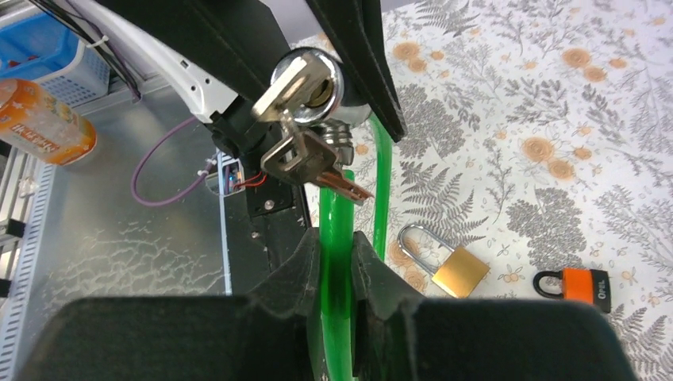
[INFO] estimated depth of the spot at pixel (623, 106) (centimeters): 47.7
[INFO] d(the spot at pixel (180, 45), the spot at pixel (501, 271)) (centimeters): 42.7
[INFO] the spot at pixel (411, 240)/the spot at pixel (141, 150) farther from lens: spot at pixel (141, 150)
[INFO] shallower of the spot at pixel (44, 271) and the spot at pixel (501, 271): spot at pixel (501, 271)
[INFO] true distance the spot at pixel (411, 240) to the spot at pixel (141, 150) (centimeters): 51.3
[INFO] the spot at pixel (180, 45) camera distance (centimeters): 9.3
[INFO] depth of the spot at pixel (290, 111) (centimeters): 9.7
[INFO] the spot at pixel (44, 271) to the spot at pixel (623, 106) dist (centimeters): 92.0
